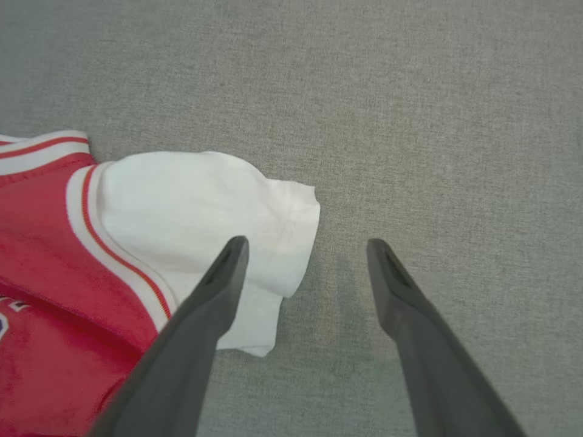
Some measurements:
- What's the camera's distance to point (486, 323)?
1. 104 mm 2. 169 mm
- 2
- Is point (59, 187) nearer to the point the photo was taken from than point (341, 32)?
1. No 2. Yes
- 2
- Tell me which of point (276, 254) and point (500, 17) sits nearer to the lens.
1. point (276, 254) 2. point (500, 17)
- 1
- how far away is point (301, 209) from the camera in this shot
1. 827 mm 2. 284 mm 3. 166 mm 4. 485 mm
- 3
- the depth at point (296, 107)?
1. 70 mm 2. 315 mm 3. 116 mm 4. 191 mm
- 4
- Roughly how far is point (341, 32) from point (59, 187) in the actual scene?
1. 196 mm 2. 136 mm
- 1
